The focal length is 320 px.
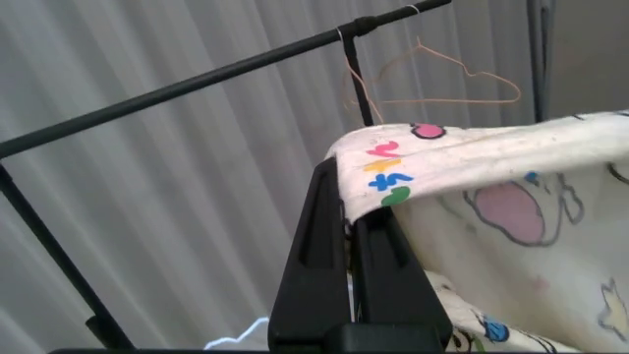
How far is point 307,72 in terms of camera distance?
1.286 meters

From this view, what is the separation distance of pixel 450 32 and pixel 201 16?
106.2 centimetres

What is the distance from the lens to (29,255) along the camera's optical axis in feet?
3.850

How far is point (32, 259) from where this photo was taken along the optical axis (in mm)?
1180

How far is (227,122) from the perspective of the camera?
125.1 centimetres

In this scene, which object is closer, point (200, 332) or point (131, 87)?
point (131, 87)

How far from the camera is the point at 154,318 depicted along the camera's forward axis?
137.1cm

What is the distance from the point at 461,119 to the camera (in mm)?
1561

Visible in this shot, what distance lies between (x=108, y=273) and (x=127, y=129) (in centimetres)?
59.2

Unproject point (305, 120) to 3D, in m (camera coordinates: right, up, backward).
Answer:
(-0.027, 0.254, -1.337)

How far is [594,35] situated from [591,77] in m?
0.156

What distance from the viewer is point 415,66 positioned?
55.75 inches

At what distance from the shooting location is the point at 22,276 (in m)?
1.181

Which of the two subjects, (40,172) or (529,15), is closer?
(40,172)

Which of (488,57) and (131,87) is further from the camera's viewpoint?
(488,57)

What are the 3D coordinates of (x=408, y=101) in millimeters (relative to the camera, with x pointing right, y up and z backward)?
(443, 364, -1454)

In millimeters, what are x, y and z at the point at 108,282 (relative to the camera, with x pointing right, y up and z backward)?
(-821, -410, -1285)

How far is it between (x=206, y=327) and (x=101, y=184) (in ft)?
2.614

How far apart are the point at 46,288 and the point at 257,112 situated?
1056 millimetres

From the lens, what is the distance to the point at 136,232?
1268 millimetres

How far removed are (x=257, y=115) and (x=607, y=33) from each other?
1.358 m
